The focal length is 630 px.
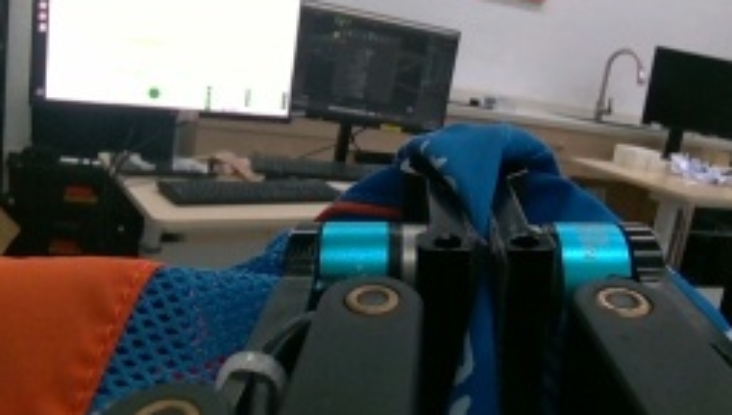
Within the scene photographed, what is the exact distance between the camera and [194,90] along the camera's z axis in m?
1.539

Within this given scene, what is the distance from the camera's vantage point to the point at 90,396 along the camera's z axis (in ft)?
0.312

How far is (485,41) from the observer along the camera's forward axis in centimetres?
321.5

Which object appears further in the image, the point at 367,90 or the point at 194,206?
the point at 367,90

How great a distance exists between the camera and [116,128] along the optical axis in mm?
2505

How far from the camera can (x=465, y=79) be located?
323.7cm

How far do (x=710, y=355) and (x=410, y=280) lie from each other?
0.040 meters

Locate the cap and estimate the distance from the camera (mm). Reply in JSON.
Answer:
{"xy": [465, 177], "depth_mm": 115}

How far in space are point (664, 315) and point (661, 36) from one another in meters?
3.998

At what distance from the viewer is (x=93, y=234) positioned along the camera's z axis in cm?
248.0

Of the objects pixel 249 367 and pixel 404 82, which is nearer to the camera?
pixel 249 367

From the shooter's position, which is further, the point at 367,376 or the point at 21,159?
the point at 21,159

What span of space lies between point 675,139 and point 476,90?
101.5cm

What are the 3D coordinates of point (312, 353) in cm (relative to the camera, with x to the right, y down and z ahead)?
(-0.5, 1.5, 6.7)

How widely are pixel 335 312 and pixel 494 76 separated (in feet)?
11.014

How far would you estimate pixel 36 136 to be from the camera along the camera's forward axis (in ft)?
8.484

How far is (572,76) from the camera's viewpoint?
3.424 m

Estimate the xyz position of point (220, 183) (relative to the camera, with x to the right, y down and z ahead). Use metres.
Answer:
(-0.334, -0.058, 1.468)
